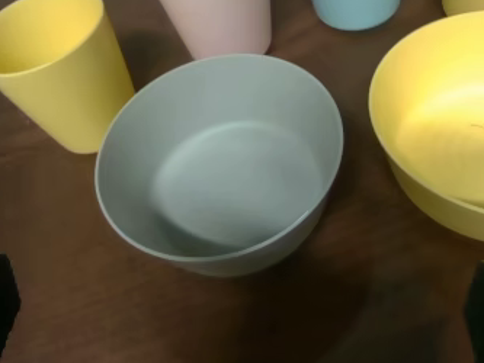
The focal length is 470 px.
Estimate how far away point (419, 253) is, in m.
0.213
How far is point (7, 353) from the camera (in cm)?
22.6
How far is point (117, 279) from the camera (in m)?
0.239
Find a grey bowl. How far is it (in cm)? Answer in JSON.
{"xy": [220, 157], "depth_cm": 27.3}
